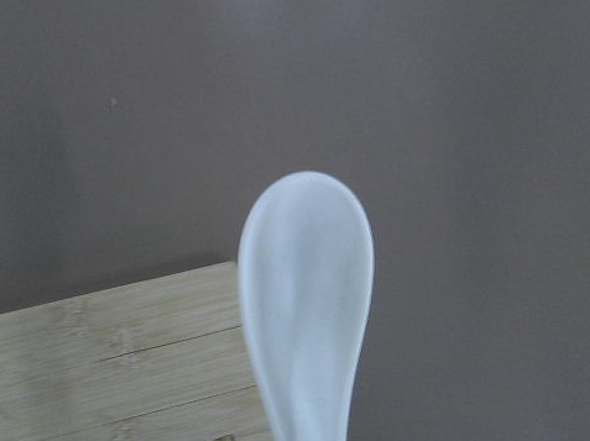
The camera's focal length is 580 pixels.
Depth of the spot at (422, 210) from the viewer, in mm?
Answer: about 331mm
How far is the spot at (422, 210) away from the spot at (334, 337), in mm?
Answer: about 182mm
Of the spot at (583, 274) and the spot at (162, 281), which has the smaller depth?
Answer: the spot at (162, 281)
